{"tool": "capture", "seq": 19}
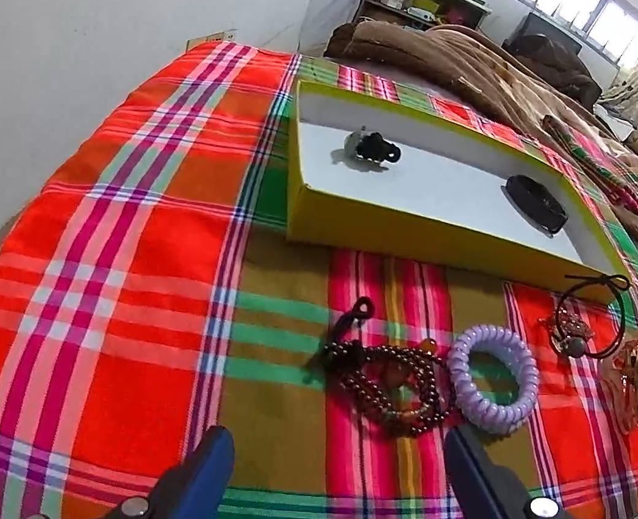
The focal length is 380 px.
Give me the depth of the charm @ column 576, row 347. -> 18.9 cm
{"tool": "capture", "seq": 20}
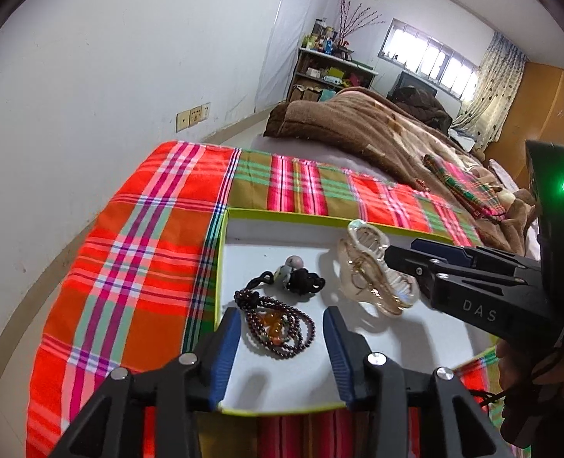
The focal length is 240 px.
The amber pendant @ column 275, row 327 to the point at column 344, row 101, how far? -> 86.7 cm
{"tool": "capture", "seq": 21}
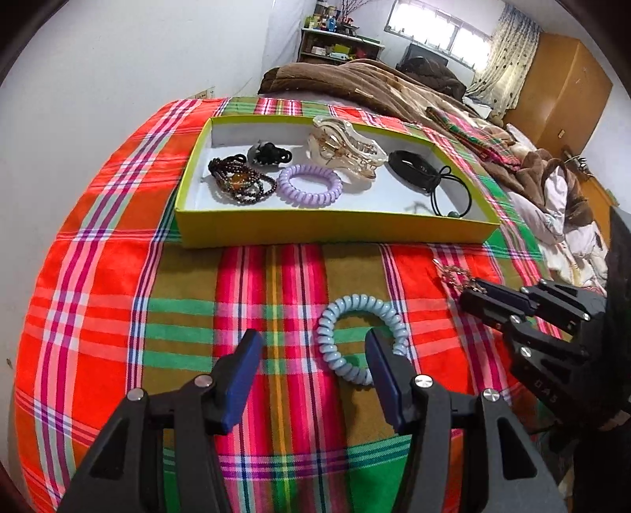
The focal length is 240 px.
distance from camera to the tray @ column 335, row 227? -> 15.0 cm
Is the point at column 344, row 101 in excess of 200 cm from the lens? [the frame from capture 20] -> no
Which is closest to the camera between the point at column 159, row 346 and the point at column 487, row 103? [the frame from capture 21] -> the point at column 159, row 346
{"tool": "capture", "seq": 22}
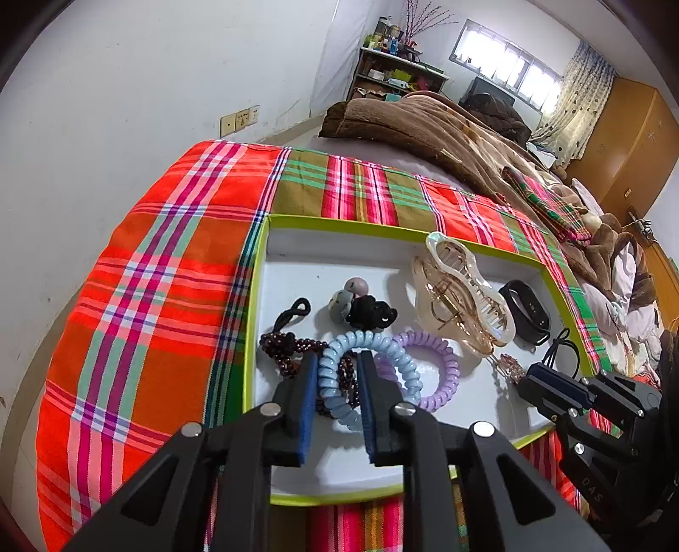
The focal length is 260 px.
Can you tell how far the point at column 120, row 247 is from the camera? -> 14.5 cm
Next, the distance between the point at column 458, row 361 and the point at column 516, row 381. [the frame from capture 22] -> 5.5 cm
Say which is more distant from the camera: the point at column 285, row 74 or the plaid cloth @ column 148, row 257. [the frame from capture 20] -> the point at column 285, row 74
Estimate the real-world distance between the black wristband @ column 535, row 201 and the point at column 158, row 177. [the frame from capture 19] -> 28.5 cm
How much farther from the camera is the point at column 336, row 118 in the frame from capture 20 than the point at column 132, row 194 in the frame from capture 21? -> 30.5 cm
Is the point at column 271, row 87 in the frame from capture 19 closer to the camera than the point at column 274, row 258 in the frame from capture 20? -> no
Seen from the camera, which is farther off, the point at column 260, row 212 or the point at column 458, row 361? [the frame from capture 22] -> the point at column 260, row 212
